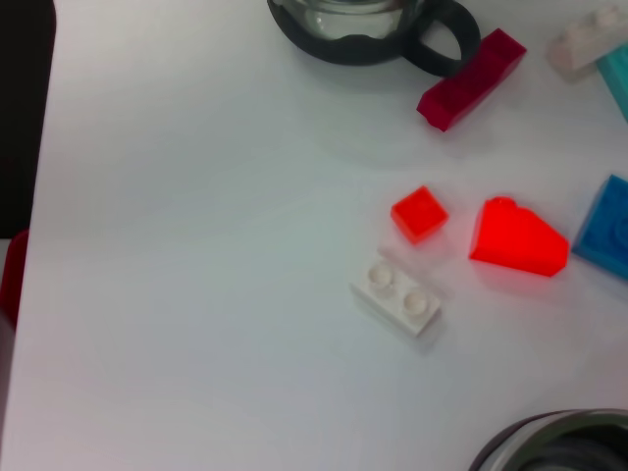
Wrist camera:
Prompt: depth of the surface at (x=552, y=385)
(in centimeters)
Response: 21.2 cm

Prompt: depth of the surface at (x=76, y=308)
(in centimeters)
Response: 22.6 cm

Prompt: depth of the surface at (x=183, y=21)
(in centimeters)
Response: 26.7 cm

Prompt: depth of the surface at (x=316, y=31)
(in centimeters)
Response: 24.1 cm

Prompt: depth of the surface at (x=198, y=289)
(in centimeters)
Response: 22.7 cm

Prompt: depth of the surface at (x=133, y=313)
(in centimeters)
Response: 22.5 cm

